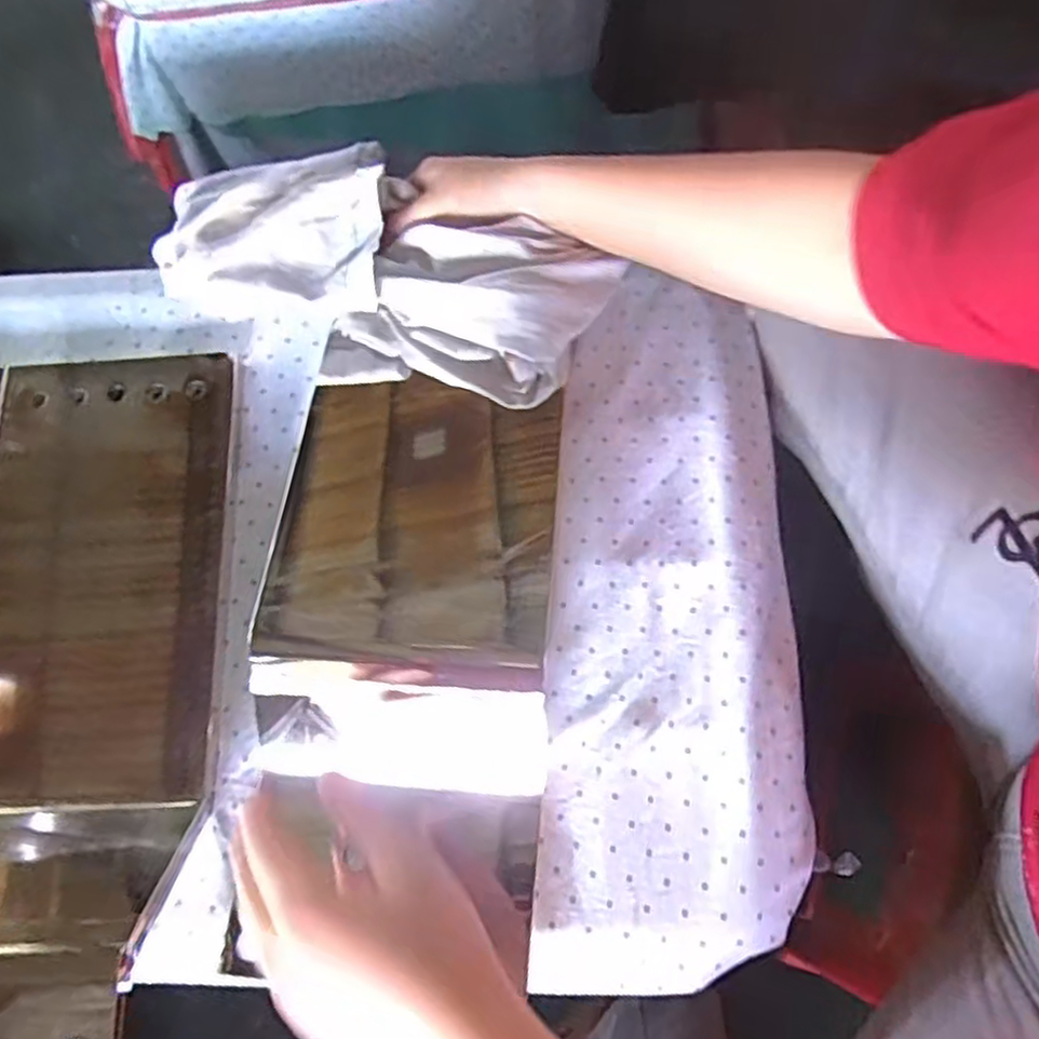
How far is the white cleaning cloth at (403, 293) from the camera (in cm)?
47.4
